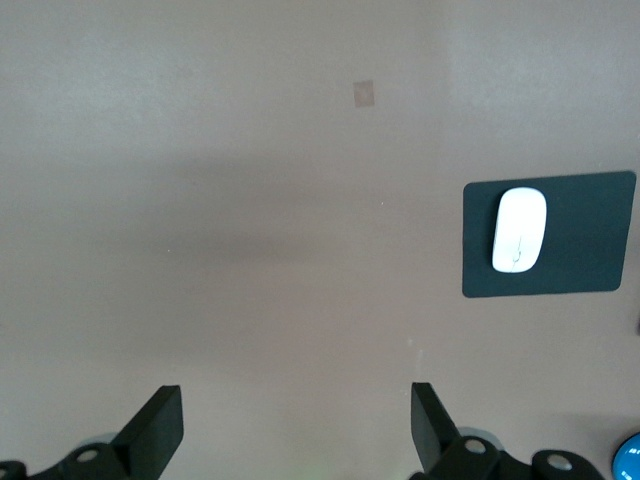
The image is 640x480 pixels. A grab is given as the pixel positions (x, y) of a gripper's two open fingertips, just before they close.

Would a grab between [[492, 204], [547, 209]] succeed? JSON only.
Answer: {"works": true}

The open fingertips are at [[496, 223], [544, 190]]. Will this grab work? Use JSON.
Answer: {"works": false, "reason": "finger_hits_object"}

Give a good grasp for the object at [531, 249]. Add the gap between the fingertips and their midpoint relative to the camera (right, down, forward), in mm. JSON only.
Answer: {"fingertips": [[485, 228], [546, 230]], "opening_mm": 78, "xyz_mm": [251, -19, 501]}

